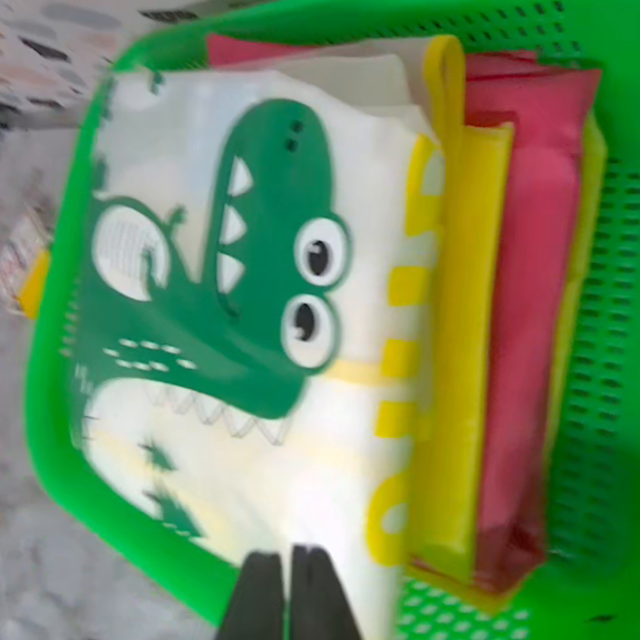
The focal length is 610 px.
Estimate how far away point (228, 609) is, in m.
0.080
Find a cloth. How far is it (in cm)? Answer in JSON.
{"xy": [261, 223], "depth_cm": 23.4}
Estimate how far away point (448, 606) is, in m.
0.238
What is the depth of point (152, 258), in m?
0.282
